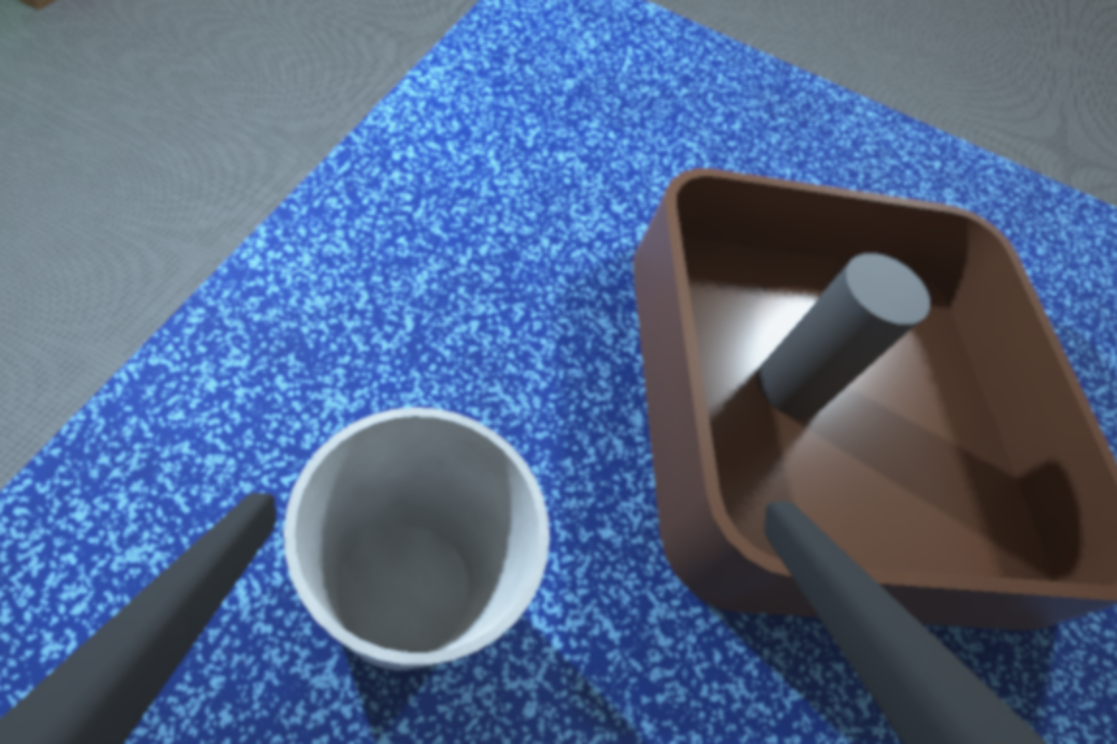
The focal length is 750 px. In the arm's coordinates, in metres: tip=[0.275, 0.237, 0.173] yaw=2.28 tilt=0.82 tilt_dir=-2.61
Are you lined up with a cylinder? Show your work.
Cylinder: at (843, 335)
Going straight down, the gripper lands at: (447, 645)
Error right in the picture ≈ 0.158 m
Error up in the picture ≈ 0.127 m
Picture right, in the arm's axes = (cos(yaw), sin(yaw)) = (cos(2.28), sin(2.28)) = (-0.651, 0.759)
Picture up, in the arm's axes = (-sin(yaw), cos(yaw)) = (-0.759, -0.651)
Move = error right × picture right + error up × picture up = 0.158 × (-0.651, 0.759) + 0.127 × (-0.759, -0.651) = (-0.199, 0.037) m
Target = tip + move = (0.275, 0.237) + (-0.199, 0.037) = (0.076, 0.274) m
Length of the move = √((-0.199)² + 0.037²) = 0.202 m
Lined up (within 0.02 m)? 0.202 ≥ 0.02, so no
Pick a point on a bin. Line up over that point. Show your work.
Bin: at (901, 441)
Going straight down, the gripper lands at: (447, 645)
Error right in the picture ≈ 0.224 m
Error up in the picture ≈ 0.116 m
Picture right, in the arm's axes = (cos(yaw), sin(yaw)) = (cos(2.28), sin(2.28)) = (-0.651, 0.759)
Picture up, in the arm's axes = (-sin(yaw), cos(yaw)) = (-0.759, -0.651)
Move = error right × picture right + error up × picture up = 0.224 × (-0.651, 0.759) + 0.116 × (-0.759, -0.651) = (-0.234, 0.095) m
Target = tip + move = (0.275, 0.237) + (-0.234, 0.095) = (0.041, 0.332) m
Length of the move = √((-0.234)² + 0.095²) = 0.253 m
Lined up already (within 0.02 m)? 0.253 ≥ 0.02, so no
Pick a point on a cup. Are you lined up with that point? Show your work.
Cup: at (416, 536)
Going straight down, the gripper lands at: (447, 645)
Error right in the picture ≈ -0.013 m
Error up in the picture ≈ 0.047 m
Picture right, in the arm's axes = (cos(yaw), sin(yaw)) = (cos(2.28), sin(2.28)) = (-0.651, 0.759)
Picture up, in the arm's axes = (-sin(yaw), cos(yaw)) = (-0.759, -0.651)
Move = error right × picture right + error up × picture up = -0.013 × (-0.651, 0.759) + 0.047 × (-0.759, -0.651) = (-0.027, -0.040) m
Target = tip + move = (0.275, 0.237) + (-0.027, -0.040) = (0.248, 0.197) m
Length of the move = √((-0.027)² + (-0.040)²) = 0.048 m
Lined up (within 0.02 m)? 0.048 ≥ 0.02, so no
